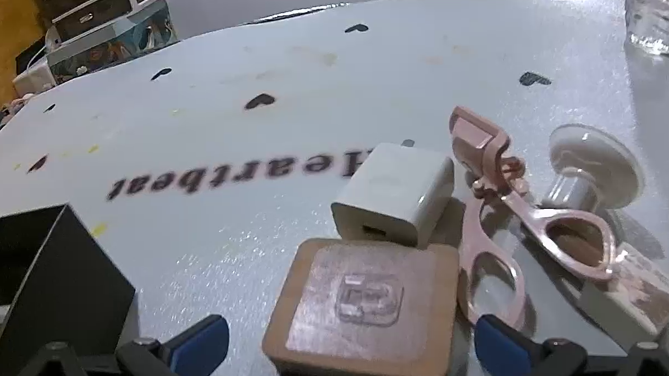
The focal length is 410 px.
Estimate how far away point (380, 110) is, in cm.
29.4
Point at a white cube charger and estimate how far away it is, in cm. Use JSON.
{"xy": [395, 194], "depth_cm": 18.7}
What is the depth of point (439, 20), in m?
0.416
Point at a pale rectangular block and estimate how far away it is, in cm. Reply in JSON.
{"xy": [631, 298], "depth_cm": 13.2}
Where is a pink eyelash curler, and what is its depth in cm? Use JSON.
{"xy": [472, 232], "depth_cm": 18.5}
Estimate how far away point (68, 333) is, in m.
0.147
